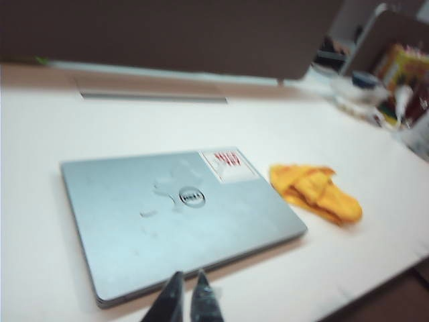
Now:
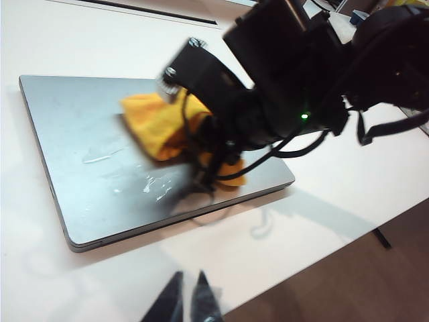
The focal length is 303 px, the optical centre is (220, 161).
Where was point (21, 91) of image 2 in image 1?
[61, 174]
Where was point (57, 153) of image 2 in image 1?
[89, 222]
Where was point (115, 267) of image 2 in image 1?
out of view
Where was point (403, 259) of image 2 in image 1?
out of view
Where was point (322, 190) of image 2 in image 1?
[340, 237]
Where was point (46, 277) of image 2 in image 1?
out of view
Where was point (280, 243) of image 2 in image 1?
[300, 293]
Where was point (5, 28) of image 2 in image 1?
[48, 125]
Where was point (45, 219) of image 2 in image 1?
[78, 280]
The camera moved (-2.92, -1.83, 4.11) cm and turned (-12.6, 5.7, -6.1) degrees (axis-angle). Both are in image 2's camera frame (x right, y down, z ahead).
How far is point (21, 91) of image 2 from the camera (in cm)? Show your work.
In image 1: (61, 174)
Lens distortion: small
Corrected for the turn = (61, 174) rotated by (12.6, -5.7, 6.1) degrees = (19, 85)
Parallax in y = 85 - 91 = -6 px, too small to triangulate
Estimated depth ≈ 35.6 cm
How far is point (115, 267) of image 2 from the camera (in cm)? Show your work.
In image 1: out of view, so can't triangulate
Estimated depth ≈ 29.3 cm
